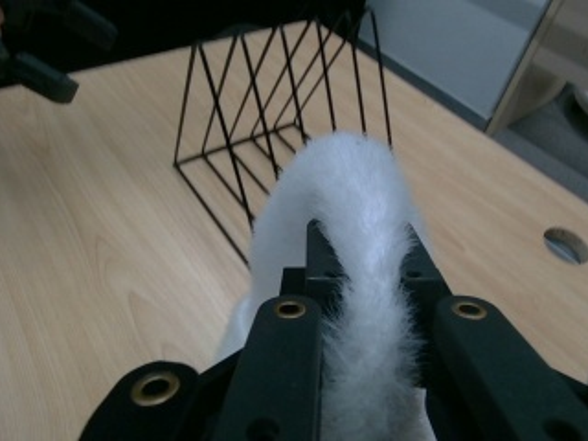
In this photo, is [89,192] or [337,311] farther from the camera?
[89,192]

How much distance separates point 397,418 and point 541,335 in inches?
12.94

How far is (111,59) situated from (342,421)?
5.654 ft

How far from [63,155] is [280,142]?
0.765ft

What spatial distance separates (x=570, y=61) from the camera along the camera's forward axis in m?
1.192

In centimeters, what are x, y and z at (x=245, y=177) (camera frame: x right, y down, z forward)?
(-5.2, -4.7, 43.7)

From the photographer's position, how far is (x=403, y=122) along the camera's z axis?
529 mm

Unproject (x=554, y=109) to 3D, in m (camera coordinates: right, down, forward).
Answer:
(1.161, -0.497, 1.692)

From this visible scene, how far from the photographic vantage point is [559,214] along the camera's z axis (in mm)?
434

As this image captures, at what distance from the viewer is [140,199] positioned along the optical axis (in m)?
0.407

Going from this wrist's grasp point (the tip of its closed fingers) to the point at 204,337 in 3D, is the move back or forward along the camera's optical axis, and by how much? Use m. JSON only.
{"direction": "forward", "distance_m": 0.206}

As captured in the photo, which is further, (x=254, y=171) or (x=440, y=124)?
(x=440, y=124)

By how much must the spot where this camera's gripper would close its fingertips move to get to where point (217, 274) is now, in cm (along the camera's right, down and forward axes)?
(-8.3, 4.1, 24.3)

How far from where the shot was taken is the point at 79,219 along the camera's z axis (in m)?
0.386

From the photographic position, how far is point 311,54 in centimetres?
62.7

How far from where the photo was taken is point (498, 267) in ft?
1.247

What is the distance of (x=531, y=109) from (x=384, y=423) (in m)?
1.932

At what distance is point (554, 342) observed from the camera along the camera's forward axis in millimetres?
330

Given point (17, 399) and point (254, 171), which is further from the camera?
point (254, 171)

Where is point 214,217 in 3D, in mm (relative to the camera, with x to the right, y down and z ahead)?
(-77, -3, 397)

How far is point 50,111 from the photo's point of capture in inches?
19.24

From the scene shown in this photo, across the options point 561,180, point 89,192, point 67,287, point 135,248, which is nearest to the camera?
point 67,287

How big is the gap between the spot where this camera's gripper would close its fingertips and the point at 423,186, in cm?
36.5

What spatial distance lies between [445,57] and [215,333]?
1542 mm

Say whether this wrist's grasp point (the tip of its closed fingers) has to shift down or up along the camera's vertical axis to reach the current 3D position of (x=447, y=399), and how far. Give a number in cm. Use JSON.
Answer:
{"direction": "down", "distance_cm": 2.5}

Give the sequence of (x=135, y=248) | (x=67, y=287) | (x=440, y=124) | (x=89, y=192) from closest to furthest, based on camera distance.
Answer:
(x=67, y=287) → (x=135, y=248) → (x=89, y=192) → (x=440, y=124)

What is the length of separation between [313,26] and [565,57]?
0.982m
